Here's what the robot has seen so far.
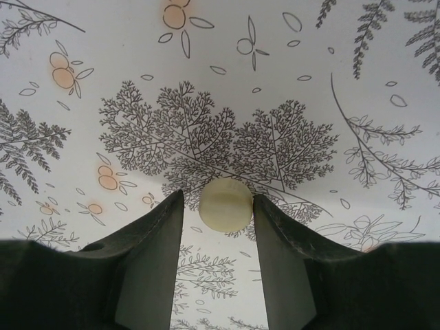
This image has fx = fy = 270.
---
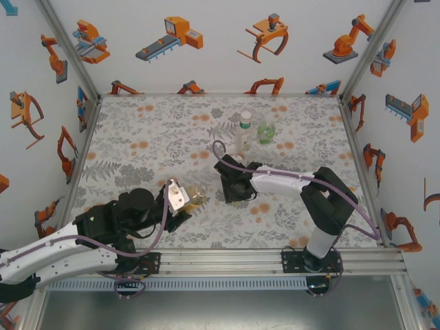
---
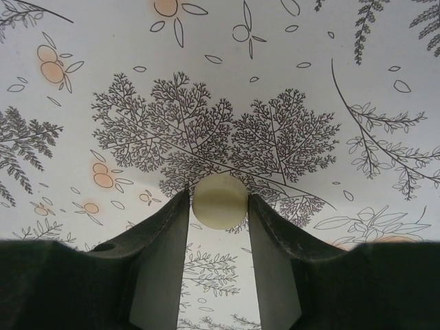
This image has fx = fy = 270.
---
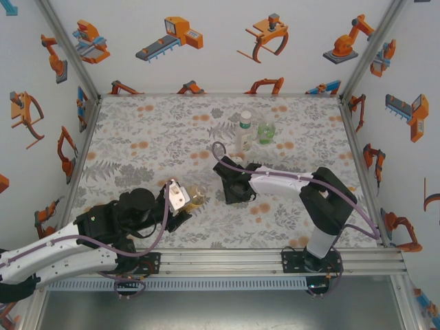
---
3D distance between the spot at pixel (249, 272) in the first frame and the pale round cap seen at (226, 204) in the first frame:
73 millimeters
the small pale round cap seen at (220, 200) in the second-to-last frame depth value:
137 millimeters
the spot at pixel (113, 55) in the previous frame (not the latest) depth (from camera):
117 millimeters
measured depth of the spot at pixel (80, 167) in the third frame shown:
148 millimeters
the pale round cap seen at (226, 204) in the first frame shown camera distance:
138 millimeters
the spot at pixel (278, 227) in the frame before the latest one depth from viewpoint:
95 millimeters
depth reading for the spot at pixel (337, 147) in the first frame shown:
134 millimeters
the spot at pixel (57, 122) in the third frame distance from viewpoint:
135 millimeters
